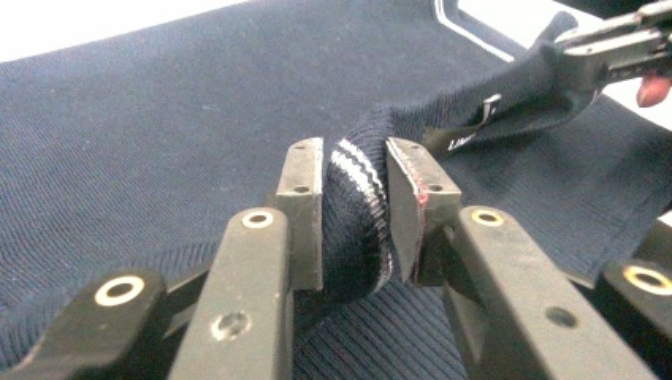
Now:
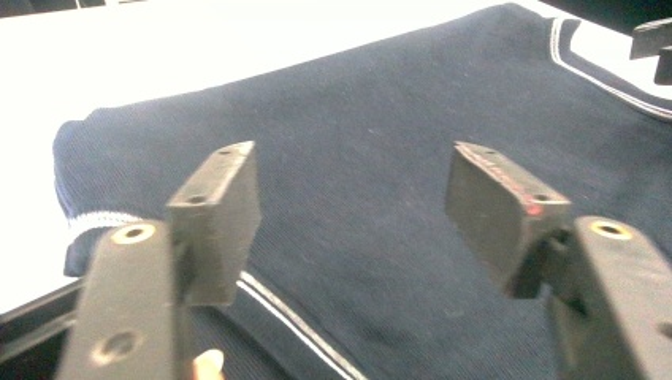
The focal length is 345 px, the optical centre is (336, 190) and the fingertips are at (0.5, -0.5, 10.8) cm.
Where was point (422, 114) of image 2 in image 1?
[273, 85]
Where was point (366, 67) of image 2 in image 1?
[211, 34]
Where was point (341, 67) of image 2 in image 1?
[177, 35]
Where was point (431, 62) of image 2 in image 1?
[296, 26]
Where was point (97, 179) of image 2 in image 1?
out of view
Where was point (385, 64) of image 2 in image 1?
[237, 30]
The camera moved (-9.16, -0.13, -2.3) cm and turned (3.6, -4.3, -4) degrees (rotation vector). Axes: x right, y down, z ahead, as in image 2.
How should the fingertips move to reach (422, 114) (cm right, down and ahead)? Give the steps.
In image 1: (273, 85)
Lens distortion: small
Without the rotation = (273, 85) rotated by (-3.6, 4.3, 4) degrees = (307, 106)
Parallax in x = 307 − 422 = -115 px
Pixels from centre = 307 − 336 = -29 px
Depth = (focal length × move right − pixels from centre × move ahead) ÷ parallax = (345 × (-9.16) − (-29) × (-2.3)) ÷ (-115) = (-3160.2 − 66.7) ÷ (-115) = -3226.9 ÷ (-115) = 28.1 cm
Right of the camera = (x − centre x) × depth ÷ focal length = (422 − 336) × 28.1 ÷ 345 = 7.0 cm
Down from the camera = (y − centre y) × depth ÷ focal length = (114 − 190) × 28.1 ÷ 345 = -6.2 cm
From the fingertips = (right, down, depth) − fingertips = (7.0, -6.2, 28.1) − (0.5, -0.5, 10.8) = (6.5, -5.7, 17.3) cm
If I closed now, would that point be between the fingertips? no
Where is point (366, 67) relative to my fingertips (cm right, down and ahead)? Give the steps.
In image 1: (211, 34)
Lens distortion: small
Without the rotation = (211, 34) rotated by (-3.6, 4.3, 4) degrees = (252, 56)
Parallax in x = 252 − 366 = -114 px
Pixels from centre = 252 − 336 = -84 px
Depth = (focal length × move right − pixels from centre × move ahead) ÷ parallax = (345 × (-9.16) − (-84) × (-2.3)) ÷ (-114) = (-3160.2 − 193.2) ÷ (-114) = -3353.4 ÷ (-114) = 29.4 cm
Right of the camera = (x − centre x) × depth ÷ focal length = (366 − 336) × 29.4 ÷ 345 = 2.6 cm
Down from the camera = (y − centre y) × depth ÷ focal length = (67 − 190) × 29.4 ÷ 345 = -10.5 cm
From the fingertips = (right, down, depth) − fingertips = (2.6, -10.5, 29.4) − (0.5, -0.5, 10.8) = (2.1, -10.0, 18.6) cm
If I closed now, would that point be between the fingertips? no
